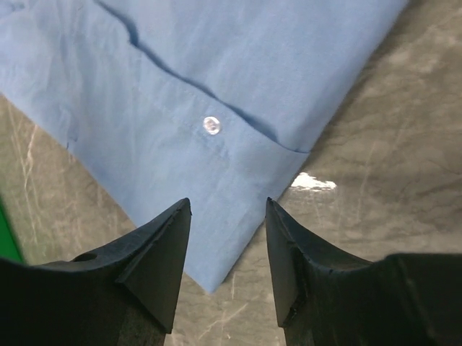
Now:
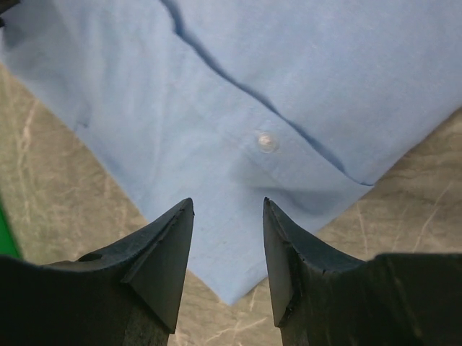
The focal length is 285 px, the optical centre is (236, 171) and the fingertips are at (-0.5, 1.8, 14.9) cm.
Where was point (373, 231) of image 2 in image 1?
[322, 199]
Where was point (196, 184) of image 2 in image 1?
[165, 175]
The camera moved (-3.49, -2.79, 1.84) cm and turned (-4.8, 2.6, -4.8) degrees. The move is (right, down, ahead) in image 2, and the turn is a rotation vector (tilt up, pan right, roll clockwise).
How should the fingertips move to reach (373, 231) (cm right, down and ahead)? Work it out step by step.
Same point in image 1: (322, 199)
Lens distortion: small
With the camera's turn undone = (322, 199) rotated by (4.8, -2.6, 4.8) degrees = (306, 181)
Disparity in x = 306 − 373 = -67 px
Pixels from centre = 306 − 236 = 70 px
Depth = (focal length × move right − pixels from centre × move ahead) ÷ disparity = (285 × (-3.49) − 70 × 1.84) ÷ (-67) = (-994.65 − 128.8) ÷ (-67) = -1123.45 ÷ (-67) = 16.8 cm
Right of the camera = (x − centre x) × depth ÷ focal length = (373 − 236) × 16.8 ÷ 285 = 8.1 cm
Down from the camera = (y − centre y) × depth ÷ focal length = (231 − 171) × 16.8 ÷ 285 = 3.5 cm
From the fingertips = (right, down, depth) − fingertips = (8.1, 3.5, 16.8) − (-0.5, 1.8, 14.9) = (8.6, 1.7, 1.9) cm
Between the fingers? no
